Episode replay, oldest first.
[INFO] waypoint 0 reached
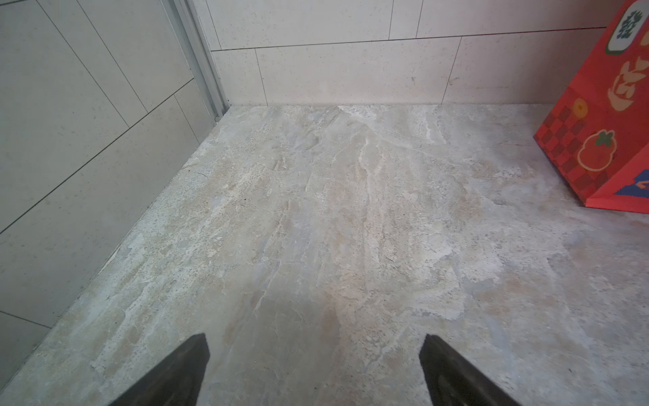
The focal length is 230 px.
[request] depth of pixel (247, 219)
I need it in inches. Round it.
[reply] approximately 9 inches
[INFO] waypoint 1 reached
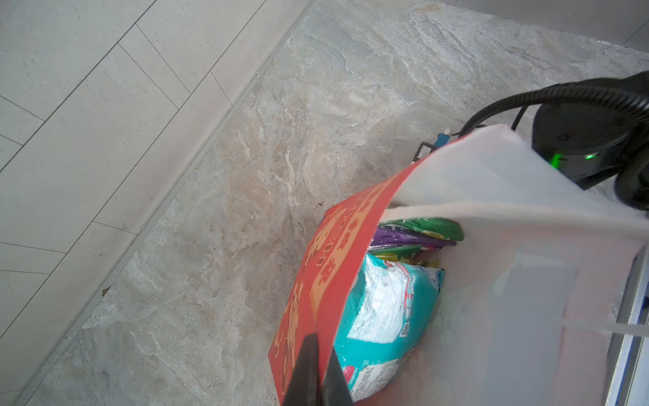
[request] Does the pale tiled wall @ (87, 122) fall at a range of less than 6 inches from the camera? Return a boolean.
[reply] false
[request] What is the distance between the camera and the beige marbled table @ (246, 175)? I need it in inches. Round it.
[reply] approximately 17 inches
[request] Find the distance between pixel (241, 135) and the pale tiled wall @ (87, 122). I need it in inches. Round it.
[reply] approximately 9 inches
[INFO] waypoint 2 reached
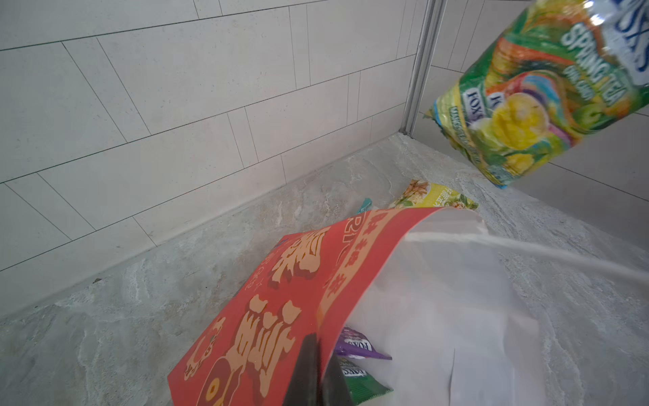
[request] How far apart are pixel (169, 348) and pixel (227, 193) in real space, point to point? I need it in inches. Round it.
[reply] approximately 12 inches
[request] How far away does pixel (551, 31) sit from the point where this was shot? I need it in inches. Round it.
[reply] approximately 7 inches
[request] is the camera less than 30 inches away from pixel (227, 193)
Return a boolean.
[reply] true
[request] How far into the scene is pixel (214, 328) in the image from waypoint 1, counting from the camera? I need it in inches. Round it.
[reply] approximately 14 inches
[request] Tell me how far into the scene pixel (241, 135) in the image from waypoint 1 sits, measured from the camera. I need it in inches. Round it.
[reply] approximately 18 inches
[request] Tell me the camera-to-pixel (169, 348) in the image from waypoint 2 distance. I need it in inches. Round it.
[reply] approximately 13 inches
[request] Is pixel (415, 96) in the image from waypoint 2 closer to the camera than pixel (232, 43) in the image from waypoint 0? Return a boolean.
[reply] false
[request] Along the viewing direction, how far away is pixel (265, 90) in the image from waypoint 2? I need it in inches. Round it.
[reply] approximately 18 inches
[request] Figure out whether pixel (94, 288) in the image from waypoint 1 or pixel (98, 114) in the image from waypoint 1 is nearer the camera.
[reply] pixel (98, 114) in the image from waypoint 1
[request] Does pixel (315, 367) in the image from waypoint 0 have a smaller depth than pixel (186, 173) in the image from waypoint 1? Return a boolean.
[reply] true
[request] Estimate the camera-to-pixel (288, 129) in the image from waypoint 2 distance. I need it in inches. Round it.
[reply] approximately 21 inches
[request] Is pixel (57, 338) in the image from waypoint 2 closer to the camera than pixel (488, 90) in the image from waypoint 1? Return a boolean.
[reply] true
